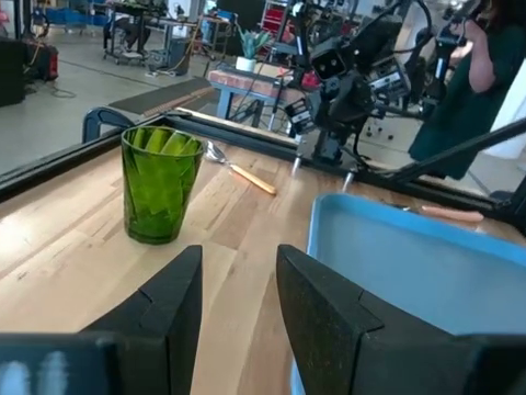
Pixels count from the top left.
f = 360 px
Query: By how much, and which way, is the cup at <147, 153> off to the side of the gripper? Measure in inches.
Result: left by 2.9 in
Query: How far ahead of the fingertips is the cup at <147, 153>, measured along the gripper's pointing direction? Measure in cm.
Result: 24.7 cm
